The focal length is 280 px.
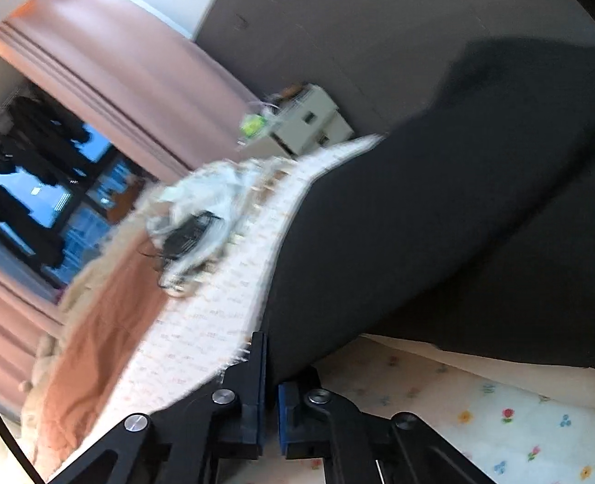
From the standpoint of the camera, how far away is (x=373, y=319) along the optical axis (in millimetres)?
94

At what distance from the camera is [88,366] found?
489mm

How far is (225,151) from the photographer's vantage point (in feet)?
4.19

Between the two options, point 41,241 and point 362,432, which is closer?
point 362,432

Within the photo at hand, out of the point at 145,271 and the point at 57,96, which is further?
the point at 57,96

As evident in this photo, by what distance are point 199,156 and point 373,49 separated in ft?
2.90

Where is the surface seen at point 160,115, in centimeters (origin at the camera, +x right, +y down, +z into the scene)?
(-60.8, -60.0, 110.6)

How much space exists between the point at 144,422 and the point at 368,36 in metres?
1.14

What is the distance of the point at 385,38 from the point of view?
2.558 feet

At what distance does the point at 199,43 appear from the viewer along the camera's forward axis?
1272 millimetres

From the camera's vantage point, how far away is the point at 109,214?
173.6 centimetres

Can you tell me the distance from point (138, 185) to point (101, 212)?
1.261 ft

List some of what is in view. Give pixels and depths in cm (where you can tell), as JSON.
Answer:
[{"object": "small white cabinet", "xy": [311, 119], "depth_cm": 103.8}, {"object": "shirt", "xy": [410, 242]}]

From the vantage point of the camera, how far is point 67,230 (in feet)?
5.20

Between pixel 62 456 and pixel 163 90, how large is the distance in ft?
4.87

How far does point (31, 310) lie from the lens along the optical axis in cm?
86.6

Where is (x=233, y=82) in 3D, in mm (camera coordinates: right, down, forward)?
(-305, -836, 1281)

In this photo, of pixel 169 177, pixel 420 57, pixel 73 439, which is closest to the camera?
pixel 73 439
